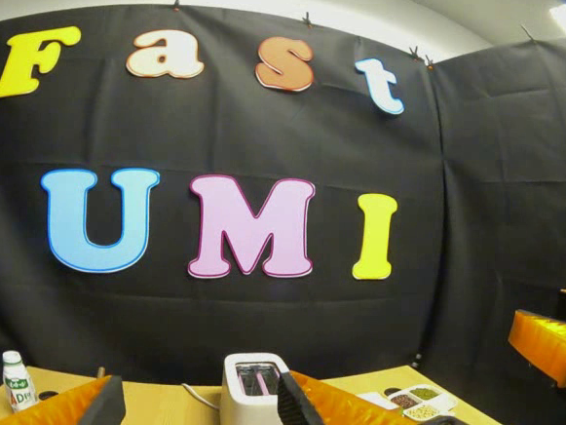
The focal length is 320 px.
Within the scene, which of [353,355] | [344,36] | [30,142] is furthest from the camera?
[344,36]

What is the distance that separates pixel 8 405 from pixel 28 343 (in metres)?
0.273

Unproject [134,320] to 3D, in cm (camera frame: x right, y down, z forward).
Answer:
(-38.4, 33.0, 71.8)

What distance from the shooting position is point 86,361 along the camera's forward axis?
65.2 centimetres

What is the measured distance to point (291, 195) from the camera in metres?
0.877

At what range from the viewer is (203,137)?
82.0 centimetres

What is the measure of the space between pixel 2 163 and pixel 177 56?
65.6 cm

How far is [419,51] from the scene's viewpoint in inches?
46.79

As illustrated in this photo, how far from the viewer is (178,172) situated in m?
0.792

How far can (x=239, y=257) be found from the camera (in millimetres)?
807

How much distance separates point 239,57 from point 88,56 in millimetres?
486

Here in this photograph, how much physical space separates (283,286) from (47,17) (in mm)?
1376

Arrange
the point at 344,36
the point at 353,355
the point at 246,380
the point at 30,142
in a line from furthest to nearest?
the point at 344,36
the point at 353,355
the point at 30,142
the point at 246,380

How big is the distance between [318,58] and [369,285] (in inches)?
33.87

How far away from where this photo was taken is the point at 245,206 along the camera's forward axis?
82.9 centimetres

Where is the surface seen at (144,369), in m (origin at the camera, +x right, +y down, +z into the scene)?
(-0.363, 0.505, 0.707)

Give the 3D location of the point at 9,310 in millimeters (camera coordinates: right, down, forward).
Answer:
(-748, 310, 580)

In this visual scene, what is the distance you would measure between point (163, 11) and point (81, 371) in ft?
4.512

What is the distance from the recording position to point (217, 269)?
0.795m

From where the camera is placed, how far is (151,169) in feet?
2.515

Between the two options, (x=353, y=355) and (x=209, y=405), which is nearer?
(x=209, y=405)

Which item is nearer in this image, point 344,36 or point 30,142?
point 30,142
